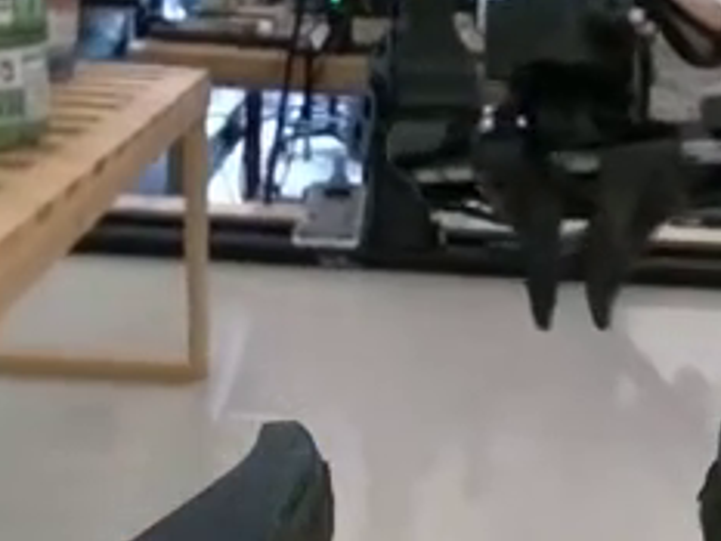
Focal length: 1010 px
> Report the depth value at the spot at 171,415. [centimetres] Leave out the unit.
43.3
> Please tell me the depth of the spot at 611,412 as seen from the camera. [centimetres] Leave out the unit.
45.4
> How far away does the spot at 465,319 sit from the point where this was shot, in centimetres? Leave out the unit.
54.3
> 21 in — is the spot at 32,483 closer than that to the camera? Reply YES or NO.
YES.
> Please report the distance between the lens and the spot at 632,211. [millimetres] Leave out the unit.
410
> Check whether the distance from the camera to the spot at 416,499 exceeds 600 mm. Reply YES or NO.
NO.
